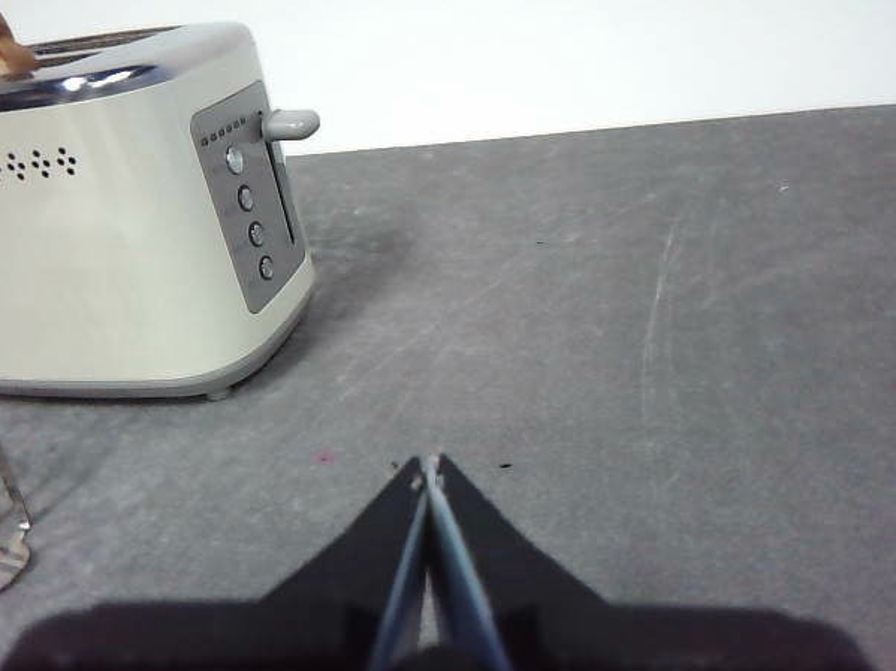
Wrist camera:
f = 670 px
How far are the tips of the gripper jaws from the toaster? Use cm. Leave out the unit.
26.5
